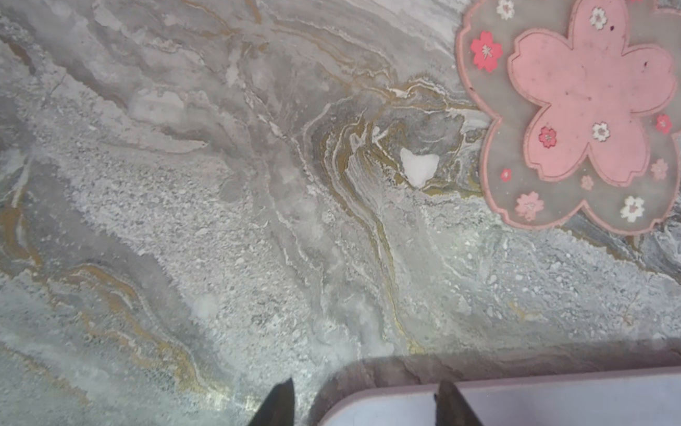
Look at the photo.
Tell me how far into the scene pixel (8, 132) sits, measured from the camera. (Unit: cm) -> 17.0 cm.
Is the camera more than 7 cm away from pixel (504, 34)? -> Yep.
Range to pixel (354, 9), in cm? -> 17.2 cm.
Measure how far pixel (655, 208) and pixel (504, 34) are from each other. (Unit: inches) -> 5.1 in.
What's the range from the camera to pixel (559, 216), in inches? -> 7.3 in.
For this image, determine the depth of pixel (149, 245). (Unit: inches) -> 7.0 in.
